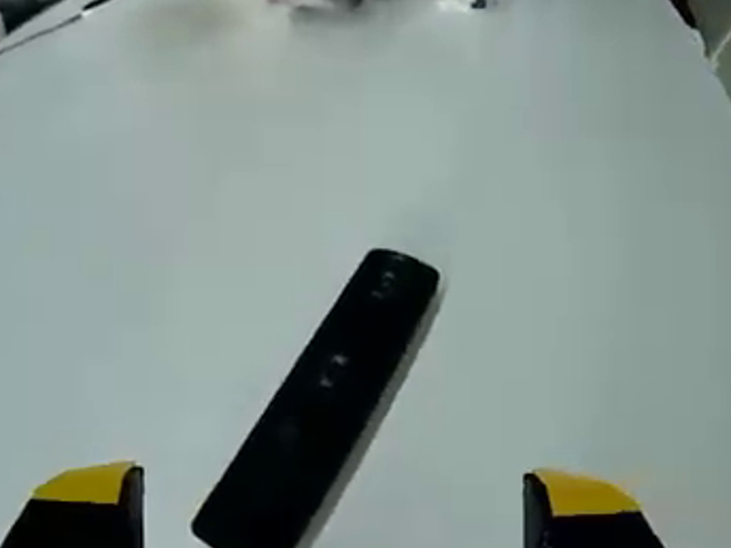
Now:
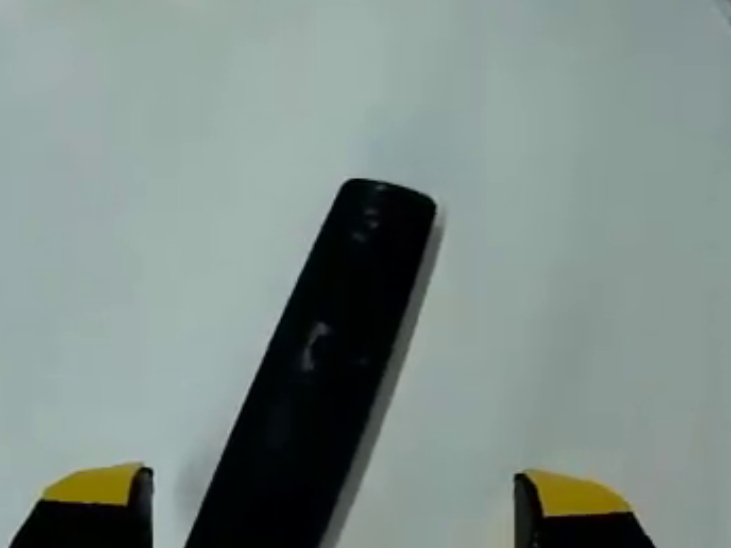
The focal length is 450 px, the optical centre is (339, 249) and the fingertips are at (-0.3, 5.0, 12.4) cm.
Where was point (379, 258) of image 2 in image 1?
[390, 311]
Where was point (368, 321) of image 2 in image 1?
[375, 357]
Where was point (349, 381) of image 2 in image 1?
[352, 403]
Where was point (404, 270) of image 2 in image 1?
[408, 322]
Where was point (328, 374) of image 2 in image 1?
[337, 395]
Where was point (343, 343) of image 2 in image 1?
[353, 371]
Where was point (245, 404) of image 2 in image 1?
[265, 413]
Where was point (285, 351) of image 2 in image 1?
[306, 372]
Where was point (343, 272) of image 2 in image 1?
[360, 319]
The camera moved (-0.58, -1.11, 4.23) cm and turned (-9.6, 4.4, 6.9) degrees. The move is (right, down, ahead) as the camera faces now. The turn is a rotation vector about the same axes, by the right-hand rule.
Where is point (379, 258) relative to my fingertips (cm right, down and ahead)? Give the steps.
Same point in image 1: (390, 311)
Lens distortion: small
With the camera's turn undone = (390, 311) rotated by (9.6, -4.4, -6.9) degrees = (357, 231)
Parallax in y = 231 - 258 = -27 px
Pixels from centre = 231 - 249 = -18 px
Depth = (focal length * move down - pixels from centre * move ahead) / parallax = (450 * (-1.11) - (-18) * 4.23) / (-27) = (-499.5 - (-76.14)) / (-27) = -423.36 / (-27) = 15.7 cm
Right of the camera = (x - centre x) * depth / focal length = (379 - 339) * 15.7 / 450 = 1.4 cm
Down from the camera = (y - centre y) * depth / focal length = (258 - 249) * 15.7 / 450 = 0.3 cm
From the fingertips = (right, down, depth) - fingertips = (1.4, 0.3, 15.7) - (-0.3, 5.0, 12.4) = (1.7, -4.7, 3.3) cm
If I closed now, would that point be between the fingertips? no
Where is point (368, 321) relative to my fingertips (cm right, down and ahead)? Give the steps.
Same point in image 1: (375, 357)
Lens distortion: small
With the camera's turn undone = (375, 357) rotated by (9.6, -4.4, -6.9) degrees = (348, 277)
Parallax in y = 277 - 321 = -44 px
Pixels from centre = 277 - 249 = 28 px
Depth = (focal length * move down - pixels from centre * move ahead) / parallax = (450 * (-1.11) - 28 * 4.23) / (-44) = (-499.5 - 118.44) / (-44) = -617.94 / (-44) = 14.0 cm
Right of the camera = (x - centre x) * depth / focal length = (368 - 339) * 14.0 / 450 = 0.9 cm
Down from the camera = (y - centre y) * depth / focal length = (321 - 249) * 14.0 / 450 = 2.2 cm
From the fingertips = (right, down, depth) - fingertips = (0.9, 2.2, 14.0) - (-0.3, 5.0, 12.4) = (1.2, -2.8, 1.6) cm
If I closed now, would that point be between the fingertips? no
